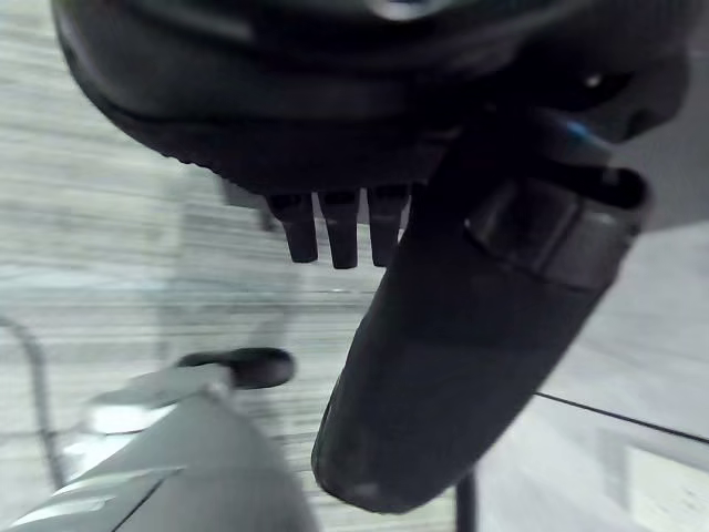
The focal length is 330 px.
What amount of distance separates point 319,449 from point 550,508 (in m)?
0.601

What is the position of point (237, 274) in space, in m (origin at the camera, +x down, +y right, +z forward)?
(-0.008, -0.233, 0.586)

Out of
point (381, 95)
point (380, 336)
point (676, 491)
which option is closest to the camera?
point (381, 95)

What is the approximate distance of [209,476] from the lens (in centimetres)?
17.5

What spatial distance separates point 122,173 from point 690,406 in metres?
0.835

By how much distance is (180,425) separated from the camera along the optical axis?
0.763ft

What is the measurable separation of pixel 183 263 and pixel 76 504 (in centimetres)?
47.6

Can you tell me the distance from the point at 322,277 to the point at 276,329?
0.414ft

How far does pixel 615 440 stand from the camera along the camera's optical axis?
44.3 centimetres

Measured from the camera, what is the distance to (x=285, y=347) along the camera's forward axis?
60.6cm

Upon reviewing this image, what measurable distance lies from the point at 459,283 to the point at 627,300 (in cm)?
51.9

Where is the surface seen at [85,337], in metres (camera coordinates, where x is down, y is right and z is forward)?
(0.090, -0.440, 0.517)

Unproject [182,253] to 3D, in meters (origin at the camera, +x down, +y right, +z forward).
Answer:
(-0.043, -0.316, 0.562)

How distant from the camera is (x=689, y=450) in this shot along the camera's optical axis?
0.365m

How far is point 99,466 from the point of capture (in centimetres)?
17.8

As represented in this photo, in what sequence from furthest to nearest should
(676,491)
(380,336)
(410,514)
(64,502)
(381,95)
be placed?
1. (410,514)
2. (676,491)
3. (64,502)
4. (380,336)
5. (381,95)

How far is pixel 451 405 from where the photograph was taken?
0.214ft

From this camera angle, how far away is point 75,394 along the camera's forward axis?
510mm

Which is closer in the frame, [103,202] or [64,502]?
[64,502]

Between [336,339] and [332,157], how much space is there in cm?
59.2

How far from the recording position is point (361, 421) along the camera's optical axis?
7.7 cm

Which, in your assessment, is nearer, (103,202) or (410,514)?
(103,202)

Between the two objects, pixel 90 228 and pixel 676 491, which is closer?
pixel 676 491
